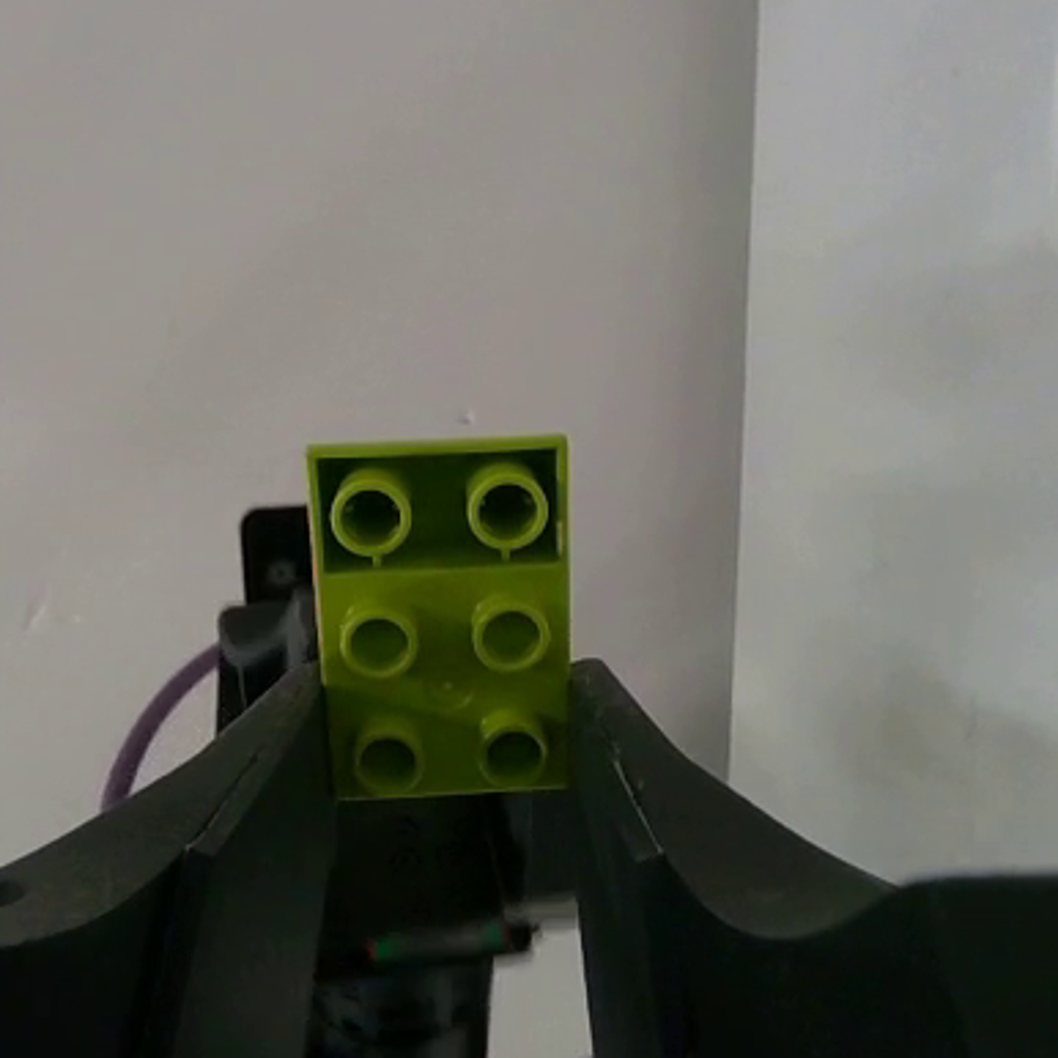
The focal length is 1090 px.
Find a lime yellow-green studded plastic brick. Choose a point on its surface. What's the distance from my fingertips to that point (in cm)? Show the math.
Where the fingertips would meet: at (455, 682), depth ≈ 14.9 cm
Lime yellow-green studded plastic brick: at (437, 535), depth ≈ 14.3 cm
Ahead = object depth - fingertip depth = 14.3 - 14.9 = -0.6 cm
Right of the fingertips ≈ -0.2 cm
Down from the fingertips ≈ -2.0 cm
Straight-line distance = √(ahead² + right² + down²) = √((-0.6)² + (-0.2)² + (-2.0)²) = 2.1 cm
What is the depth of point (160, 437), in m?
0.686
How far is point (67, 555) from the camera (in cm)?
68.3
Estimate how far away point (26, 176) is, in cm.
66.7
